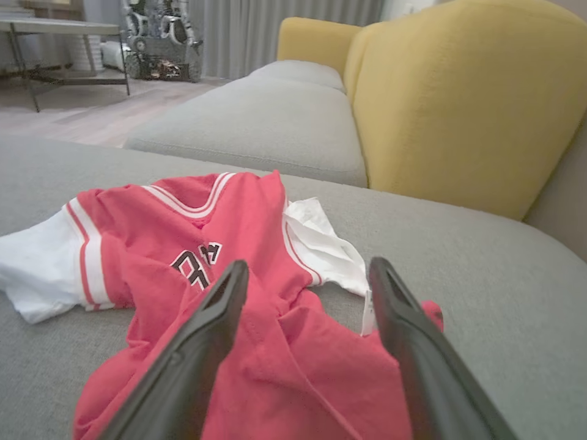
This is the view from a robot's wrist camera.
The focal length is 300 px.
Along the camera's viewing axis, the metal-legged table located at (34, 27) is 167 cm out.
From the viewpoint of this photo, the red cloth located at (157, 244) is 27 cm away.
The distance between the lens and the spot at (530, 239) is 41 cm.
